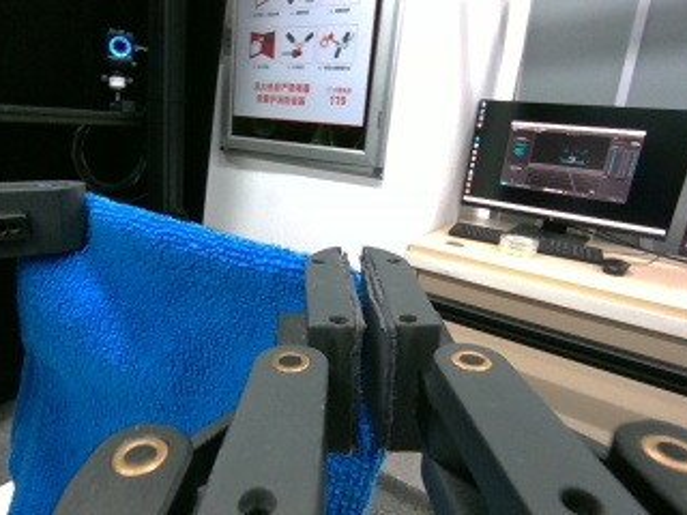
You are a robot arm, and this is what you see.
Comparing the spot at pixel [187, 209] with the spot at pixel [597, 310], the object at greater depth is the spot at pixel [187, 209].
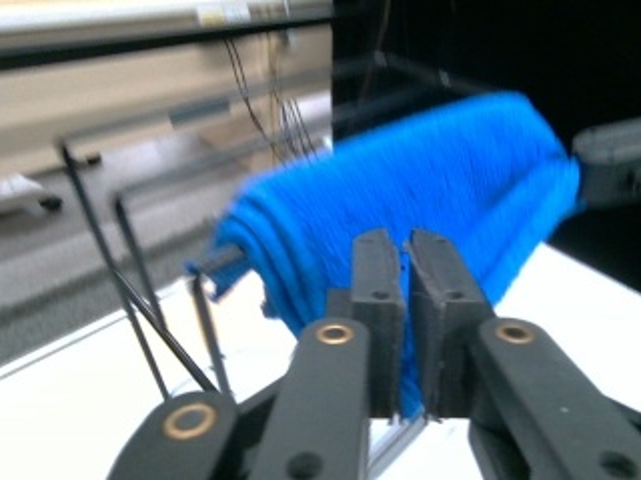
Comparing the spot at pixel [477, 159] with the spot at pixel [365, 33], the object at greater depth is the spot at pixel [365, 33].
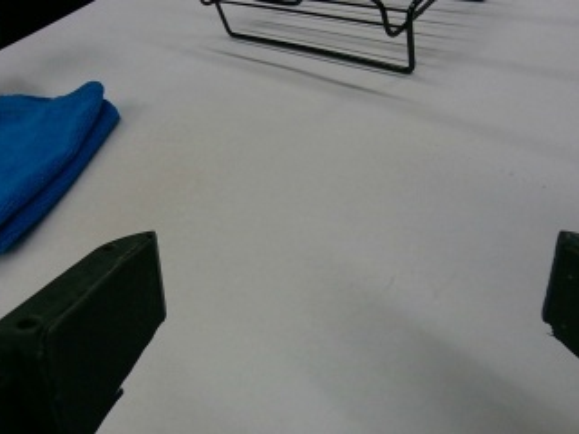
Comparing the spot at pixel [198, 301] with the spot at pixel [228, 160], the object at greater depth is the spot at pixel [228, 160].
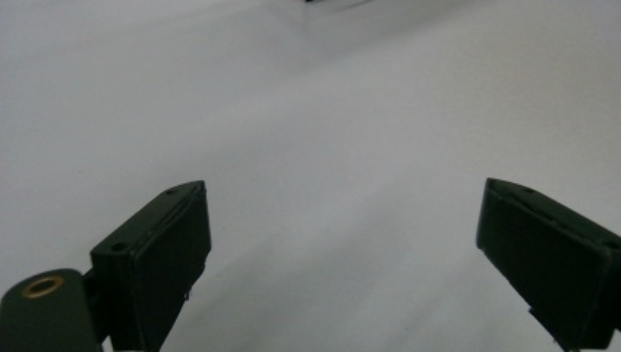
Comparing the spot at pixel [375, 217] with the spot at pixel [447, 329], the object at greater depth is the spot at pixel [375, 217].
